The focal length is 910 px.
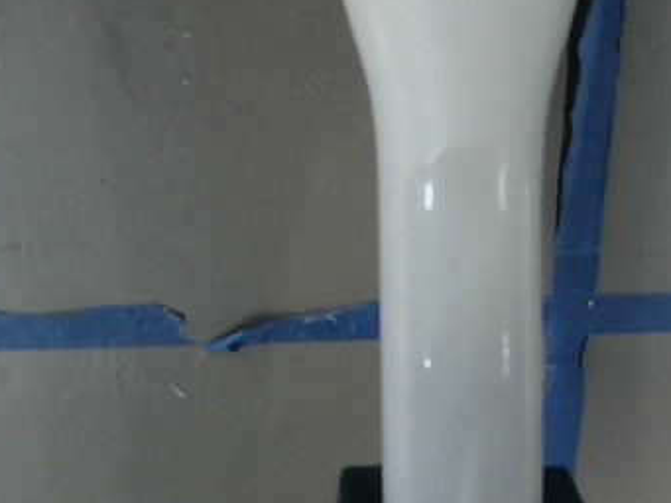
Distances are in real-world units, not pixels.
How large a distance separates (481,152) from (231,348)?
3.65 inches

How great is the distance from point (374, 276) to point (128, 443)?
0.221 feet

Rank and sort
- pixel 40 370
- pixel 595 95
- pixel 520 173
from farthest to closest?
pixel 40 370 > pixel 595 95 > pixel 520 173

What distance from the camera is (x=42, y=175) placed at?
0.597ft

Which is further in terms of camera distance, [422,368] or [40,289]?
[40,289]

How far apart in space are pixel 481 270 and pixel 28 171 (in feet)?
0.328

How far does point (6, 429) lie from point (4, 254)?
0.042 m

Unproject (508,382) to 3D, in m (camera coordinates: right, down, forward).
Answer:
(0.024, 0.018, 0.127)

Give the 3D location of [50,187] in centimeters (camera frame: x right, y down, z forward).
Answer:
(-5.6, -1.3, 18.3)

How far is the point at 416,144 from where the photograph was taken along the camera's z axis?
0.123 meters

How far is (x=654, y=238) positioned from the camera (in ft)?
0.625

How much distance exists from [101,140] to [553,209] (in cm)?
9.2

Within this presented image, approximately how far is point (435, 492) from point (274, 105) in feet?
0.270

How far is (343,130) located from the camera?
0.588 ft

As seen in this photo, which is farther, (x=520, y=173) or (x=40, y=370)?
(x=40, y=370)

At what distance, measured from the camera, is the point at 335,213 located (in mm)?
187

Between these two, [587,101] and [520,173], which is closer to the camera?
[520,173]

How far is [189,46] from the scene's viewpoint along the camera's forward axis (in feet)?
0.563

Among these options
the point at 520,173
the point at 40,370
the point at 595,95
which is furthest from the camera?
the point at 40,370

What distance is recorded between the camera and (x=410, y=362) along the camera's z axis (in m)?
0.129

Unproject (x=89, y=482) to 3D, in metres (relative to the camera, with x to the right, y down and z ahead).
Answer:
(-0.055, 0.052, 0.213)

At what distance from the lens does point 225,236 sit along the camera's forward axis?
0.618 feet

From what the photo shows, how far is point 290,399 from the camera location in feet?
0.674
